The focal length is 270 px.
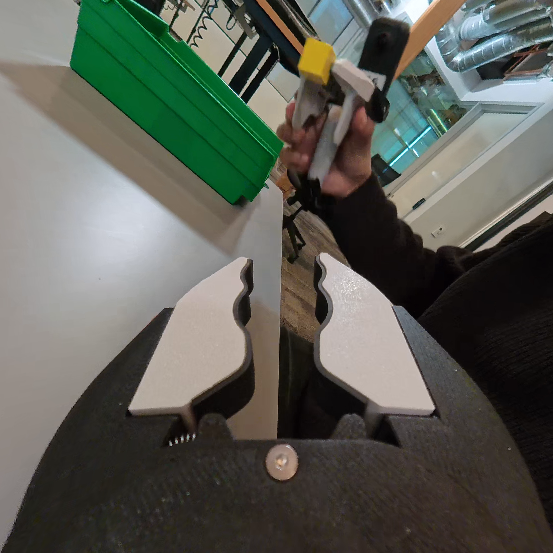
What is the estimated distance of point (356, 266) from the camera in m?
0.404

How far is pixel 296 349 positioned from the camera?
38.8 cm

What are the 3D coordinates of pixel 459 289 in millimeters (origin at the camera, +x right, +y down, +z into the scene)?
(220, 16, 314)

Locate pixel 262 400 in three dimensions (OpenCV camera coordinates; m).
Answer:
(-0.010, 0.102, 0.222)

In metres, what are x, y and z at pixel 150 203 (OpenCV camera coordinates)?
(-0.132, -0.077, 0.291)

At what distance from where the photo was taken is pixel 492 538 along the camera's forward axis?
0.128 ft

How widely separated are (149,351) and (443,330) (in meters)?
0.320

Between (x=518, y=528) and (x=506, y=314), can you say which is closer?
(x=518, y=528)

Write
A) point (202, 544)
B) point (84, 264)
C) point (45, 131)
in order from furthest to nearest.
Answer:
1. point (45, 131)
2. point (84, 264)
3. point (202, 544)

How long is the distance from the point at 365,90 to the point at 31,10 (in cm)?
49.0

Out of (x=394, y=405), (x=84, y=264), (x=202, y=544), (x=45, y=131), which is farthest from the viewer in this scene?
(x=45, y=131)

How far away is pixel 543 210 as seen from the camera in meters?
0.654

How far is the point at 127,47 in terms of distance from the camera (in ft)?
1.100

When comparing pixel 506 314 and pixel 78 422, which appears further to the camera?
pixel 506 314

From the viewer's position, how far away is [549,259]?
0.264 metres

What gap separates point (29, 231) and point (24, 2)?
45.2cm

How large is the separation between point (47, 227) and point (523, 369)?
0.390m

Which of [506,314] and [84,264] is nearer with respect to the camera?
[84,264]

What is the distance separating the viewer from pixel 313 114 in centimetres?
29.2

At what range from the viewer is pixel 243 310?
0.327ft

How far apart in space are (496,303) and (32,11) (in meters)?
0.706

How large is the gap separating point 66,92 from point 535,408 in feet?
1.829

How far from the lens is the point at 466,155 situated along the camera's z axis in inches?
120.92
